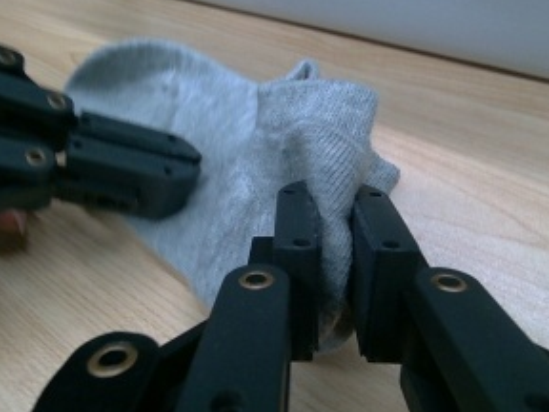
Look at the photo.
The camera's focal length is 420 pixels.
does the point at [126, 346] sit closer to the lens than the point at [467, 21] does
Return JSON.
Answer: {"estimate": true}
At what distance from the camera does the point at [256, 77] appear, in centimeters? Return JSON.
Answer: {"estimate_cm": 19.1}
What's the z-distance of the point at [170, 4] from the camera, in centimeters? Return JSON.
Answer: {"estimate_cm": 24.5}
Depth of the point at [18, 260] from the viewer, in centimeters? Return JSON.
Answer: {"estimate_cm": 16.5}
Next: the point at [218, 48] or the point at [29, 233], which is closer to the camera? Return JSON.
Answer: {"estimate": "point at [29, 233]"}
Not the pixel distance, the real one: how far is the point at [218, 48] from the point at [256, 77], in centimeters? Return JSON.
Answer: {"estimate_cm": 3.4}
